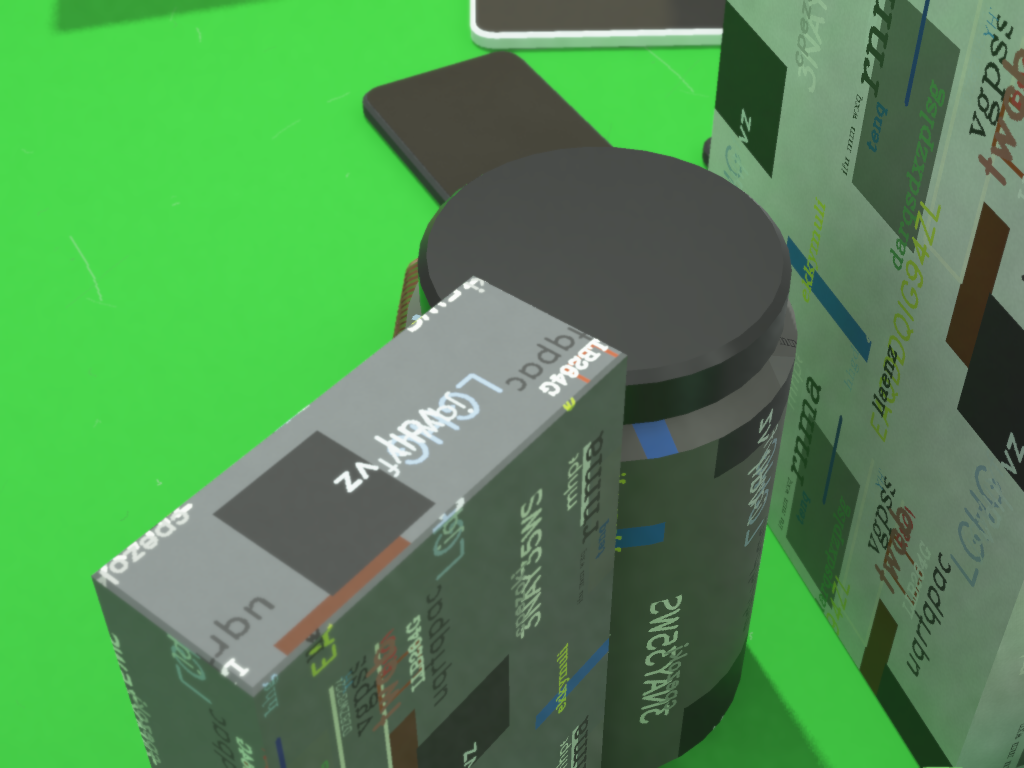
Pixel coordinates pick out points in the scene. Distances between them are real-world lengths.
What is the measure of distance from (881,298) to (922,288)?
0.064 ft

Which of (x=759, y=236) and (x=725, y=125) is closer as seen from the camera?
(x=759, y=236)

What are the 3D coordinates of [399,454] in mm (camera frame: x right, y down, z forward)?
(-18, 12, 246)

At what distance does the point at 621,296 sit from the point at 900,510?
107mm

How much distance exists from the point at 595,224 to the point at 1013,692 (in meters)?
0.15

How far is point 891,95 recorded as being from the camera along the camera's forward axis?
328 millimetres

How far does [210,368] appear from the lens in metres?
0.51

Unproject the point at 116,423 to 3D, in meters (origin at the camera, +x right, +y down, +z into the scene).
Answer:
(-0.129, 0.013, 0.489)

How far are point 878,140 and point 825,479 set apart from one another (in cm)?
10.7

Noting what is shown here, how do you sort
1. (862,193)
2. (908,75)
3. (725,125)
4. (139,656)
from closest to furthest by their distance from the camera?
(139,656)
(908,75)
(862,193)
(725,125)

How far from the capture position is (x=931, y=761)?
0.39 m

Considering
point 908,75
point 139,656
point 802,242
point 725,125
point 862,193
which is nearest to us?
point 139,656

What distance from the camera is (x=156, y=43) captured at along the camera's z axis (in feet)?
2.16

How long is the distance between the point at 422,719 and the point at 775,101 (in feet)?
0.64

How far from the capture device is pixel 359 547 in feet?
0.76

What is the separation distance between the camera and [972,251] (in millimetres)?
312

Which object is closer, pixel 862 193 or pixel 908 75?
pixel 908 75

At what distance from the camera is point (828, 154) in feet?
1.19

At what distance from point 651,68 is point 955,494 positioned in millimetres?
341

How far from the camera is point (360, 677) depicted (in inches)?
9.33

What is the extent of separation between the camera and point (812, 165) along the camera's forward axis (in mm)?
372

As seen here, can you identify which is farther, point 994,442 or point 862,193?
point 862,193

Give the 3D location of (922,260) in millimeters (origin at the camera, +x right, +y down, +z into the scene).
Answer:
(91, -27, 332)
